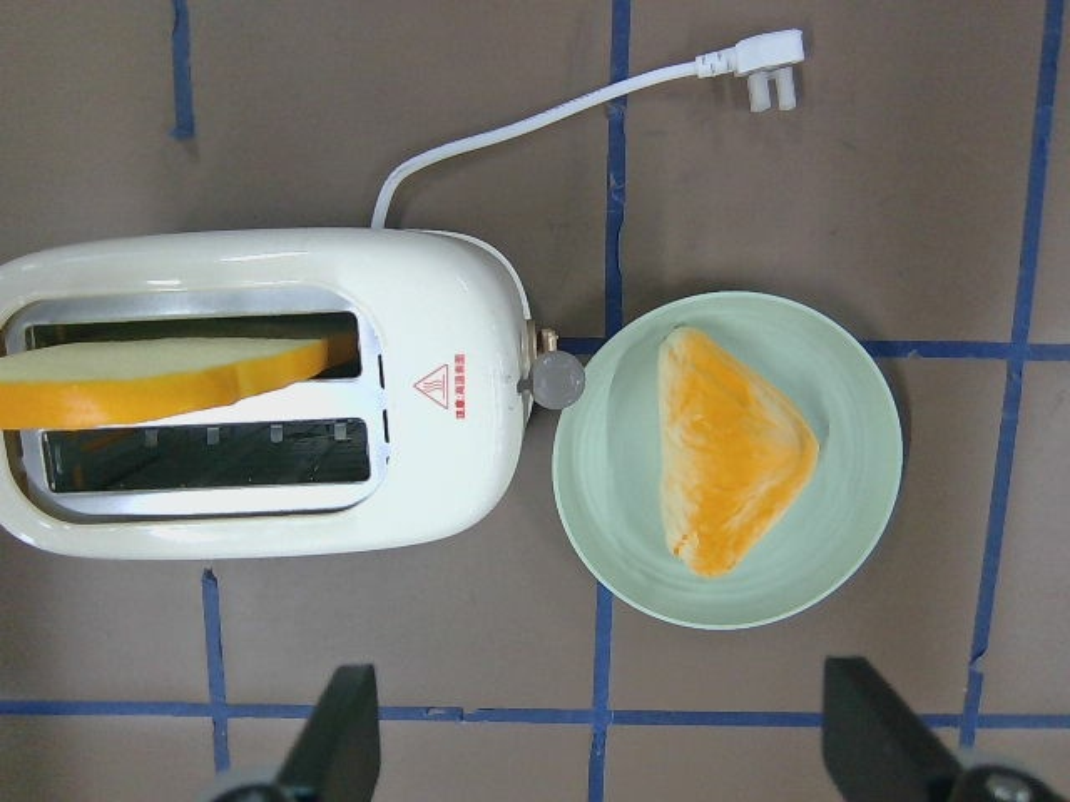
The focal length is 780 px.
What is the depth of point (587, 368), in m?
0.423
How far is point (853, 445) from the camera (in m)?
0.444
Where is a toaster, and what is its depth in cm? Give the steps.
Location: (392, 450)
Edge pixels: (263, 230), (273, 556)
Size in pixels = √((273 - 263)² + (556 - 230)²) = 326 px
Physical size ≈ 12.7 cm
Distance = focal length × physical size / size in pixels = 780 × 12.7 / 326 = 30.4 cm
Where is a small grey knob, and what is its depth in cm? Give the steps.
Location: (559, 380)
Edge pixels: (557, 351), (557, 408)
Size in pixels = 408 - 351 = 57 px
Physical size ≈ 2.3 cm
Distance = focal length × physical size / size in pixels = 780 × 2.3 / 57 = 31.5 cm
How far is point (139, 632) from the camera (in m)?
0.486
